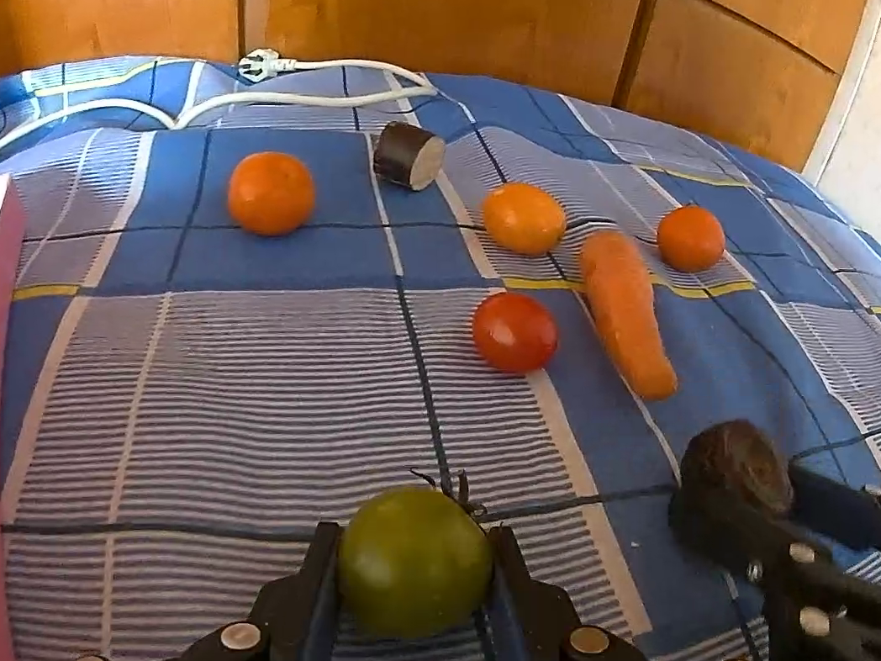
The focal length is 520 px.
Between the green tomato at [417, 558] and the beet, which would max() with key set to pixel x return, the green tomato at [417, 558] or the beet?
the beet
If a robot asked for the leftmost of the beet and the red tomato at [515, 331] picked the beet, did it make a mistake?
yes
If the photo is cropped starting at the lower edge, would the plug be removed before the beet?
no
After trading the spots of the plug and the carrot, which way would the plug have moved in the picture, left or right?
right
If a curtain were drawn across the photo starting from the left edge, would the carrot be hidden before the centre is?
no
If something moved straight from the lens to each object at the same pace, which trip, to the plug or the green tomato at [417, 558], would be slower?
the plug
